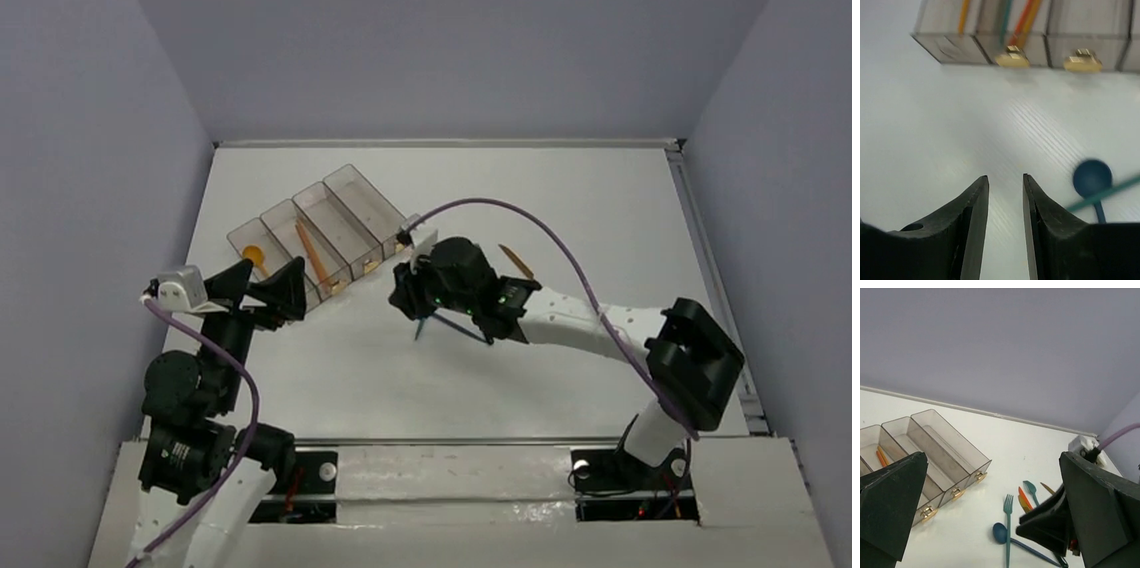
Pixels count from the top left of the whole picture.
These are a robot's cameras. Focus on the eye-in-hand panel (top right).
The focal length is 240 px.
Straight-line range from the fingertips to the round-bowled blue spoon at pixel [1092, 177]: 0.135 m.
